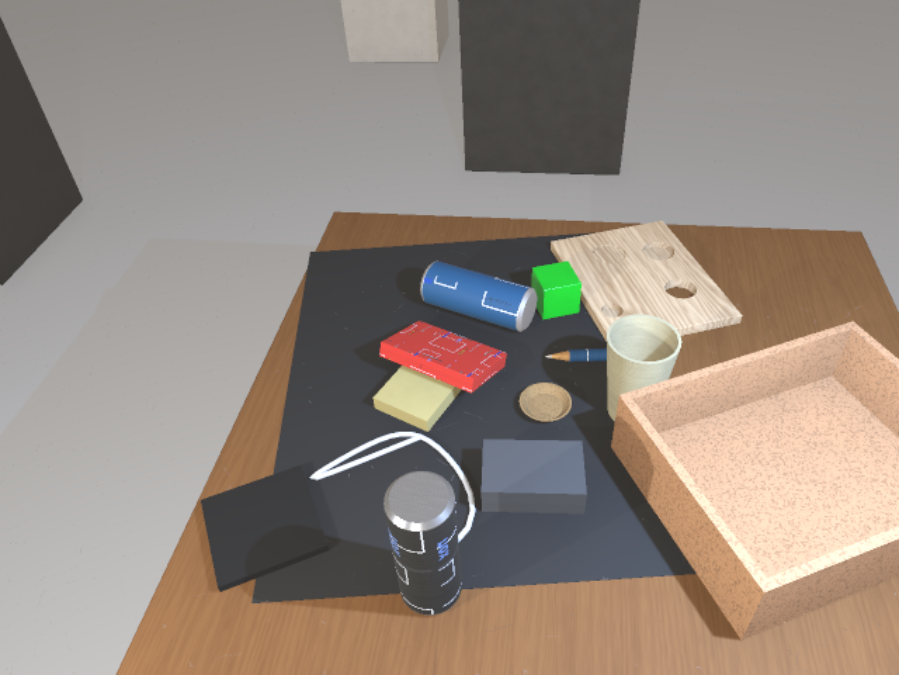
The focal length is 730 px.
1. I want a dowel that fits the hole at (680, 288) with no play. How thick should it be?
Approximately 38 millimeters
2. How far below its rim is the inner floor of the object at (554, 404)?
Approximately 8 millimeters
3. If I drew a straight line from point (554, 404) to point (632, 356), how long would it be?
Approximately 96 millimeters
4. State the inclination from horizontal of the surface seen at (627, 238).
Approximately 0 degrees
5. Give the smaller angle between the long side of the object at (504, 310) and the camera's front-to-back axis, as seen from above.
Approximately 59 degrees
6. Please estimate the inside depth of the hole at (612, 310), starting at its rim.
Approximately 8 millimeters
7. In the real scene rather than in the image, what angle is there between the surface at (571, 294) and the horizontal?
Approximately 90 degrees
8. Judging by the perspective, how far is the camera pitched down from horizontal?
Approximately 43 degrees
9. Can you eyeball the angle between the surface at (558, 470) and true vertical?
Approximately 90 degrees
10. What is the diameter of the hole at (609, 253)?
Approximately 42 millimeters
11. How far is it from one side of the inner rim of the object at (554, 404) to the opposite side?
Approximately 50 millimeters
